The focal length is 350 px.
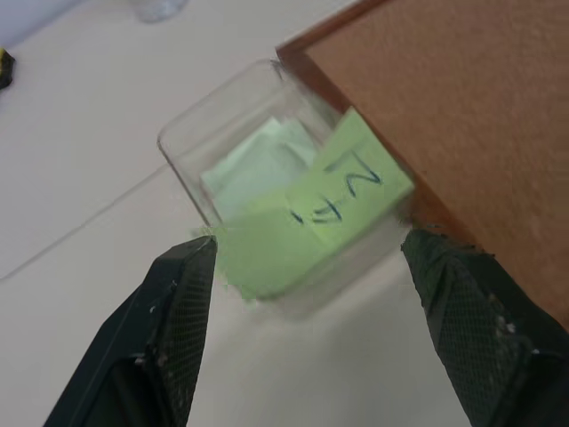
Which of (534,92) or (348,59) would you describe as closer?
(534,92)

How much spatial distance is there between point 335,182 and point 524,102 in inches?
5.34

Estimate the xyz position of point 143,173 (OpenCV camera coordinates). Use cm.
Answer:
(-11.9, -3.6, 29.5)

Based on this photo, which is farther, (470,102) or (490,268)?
(470,102)

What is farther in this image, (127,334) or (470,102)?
(470,102)

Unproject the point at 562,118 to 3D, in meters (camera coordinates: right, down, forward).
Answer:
(0.165, -0.059, 0.204)

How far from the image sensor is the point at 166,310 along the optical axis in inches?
2.53

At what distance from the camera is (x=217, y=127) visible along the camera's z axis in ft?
0.95

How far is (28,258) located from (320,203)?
26.1cm

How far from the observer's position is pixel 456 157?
21.4 cm

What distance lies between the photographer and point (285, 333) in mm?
204

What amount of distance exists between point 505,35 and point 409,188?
177 mm

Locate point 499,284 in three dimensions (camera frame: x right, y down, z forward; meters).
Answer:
(0.042, 0.013, 0.067)

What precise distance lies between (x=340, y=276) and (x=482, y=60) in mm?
182

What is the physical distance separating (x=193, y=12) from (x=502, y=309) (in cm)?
44.2

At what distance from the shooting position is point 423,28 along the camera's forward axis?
27.1 centimetres

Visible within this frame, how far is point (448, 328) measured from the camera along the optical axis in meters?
0.08

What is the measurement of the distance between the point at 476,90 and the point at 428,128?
43 mm

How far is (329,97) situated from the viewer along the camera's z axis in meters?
0.27

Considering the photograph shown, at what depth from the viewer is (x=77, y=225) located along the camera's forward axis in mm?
293

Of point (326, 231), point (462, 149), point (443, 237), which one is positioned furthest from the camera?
point (462, 149)

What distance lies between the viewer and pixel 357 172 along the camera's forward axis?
0.18 metres

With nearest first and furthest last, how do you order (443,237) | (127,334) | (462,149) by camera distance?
(127,334)
(443,237)
(462,149)
